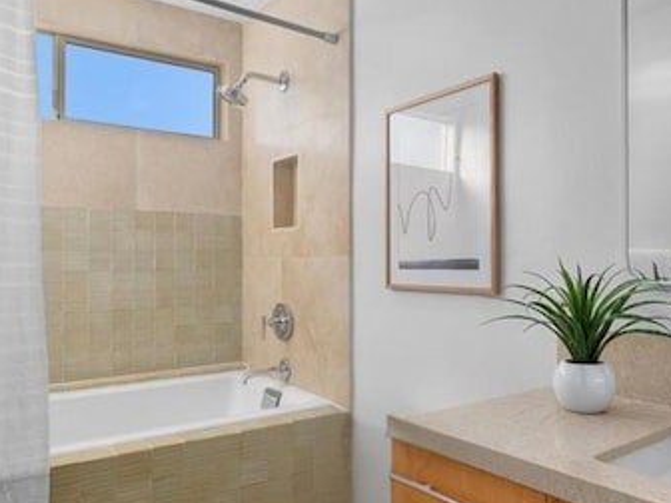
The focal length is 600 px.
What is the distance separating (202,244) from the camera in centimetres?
342

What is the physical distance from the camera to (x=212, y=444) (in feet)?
7.18

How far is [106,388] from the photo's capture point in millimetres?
3087

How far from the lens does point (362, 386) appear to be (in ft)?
8.06

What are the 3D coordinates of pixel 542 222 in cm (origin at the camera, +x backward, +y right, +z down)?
(-166, 60, -8)

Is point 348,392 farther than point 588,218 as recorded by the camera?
Yes

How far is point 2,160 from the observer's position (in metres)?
1.87

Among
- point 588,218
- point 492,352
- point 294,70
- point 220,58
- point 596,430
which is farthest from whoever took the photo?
point 220,58

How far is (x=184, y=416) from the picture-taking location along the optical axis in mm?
3251

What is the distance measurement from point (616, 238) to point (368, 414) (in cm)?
132

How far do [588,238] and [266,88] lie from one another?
7.09 ft

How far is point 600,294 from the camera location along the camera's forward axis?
1476 mm

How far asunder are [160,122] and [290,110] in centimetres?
79

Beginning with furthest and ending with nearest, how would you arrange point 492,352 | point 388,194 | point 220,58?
point 220,58
point 388,194
point 492,352

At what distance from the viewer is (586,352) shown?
4.30 ft

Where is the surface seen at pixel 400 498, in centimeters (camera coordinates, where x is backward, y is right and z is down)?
(-134, 15, 56)

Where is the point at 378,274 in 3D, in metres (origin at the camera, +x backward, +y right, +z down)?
(-2.37, 0.18, 0.09)

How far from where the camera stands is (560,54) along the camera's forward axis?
1.61 meters

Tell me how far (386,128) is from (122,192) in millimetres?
1552

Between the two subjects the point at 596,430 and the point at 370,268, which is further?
the point at 370,268

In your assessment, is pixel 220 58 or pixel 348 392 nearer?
pixel 348 392

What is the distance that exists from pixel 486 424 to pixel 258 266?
2215 mm

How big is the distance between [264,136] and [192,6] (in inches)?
31.7
